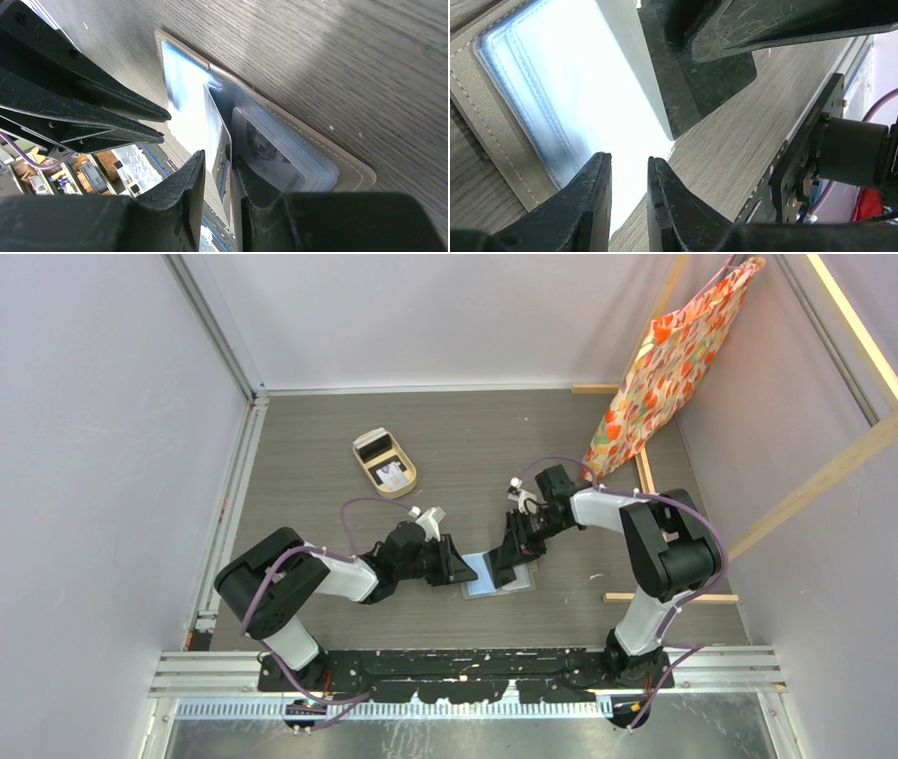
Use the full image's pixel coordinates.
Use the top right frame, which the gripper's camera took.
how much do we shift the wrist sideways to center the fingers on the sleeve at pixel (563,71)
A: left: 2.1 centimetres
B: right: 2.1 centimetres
A

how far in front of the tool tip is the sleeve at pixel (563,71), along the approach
1.8 centimetres

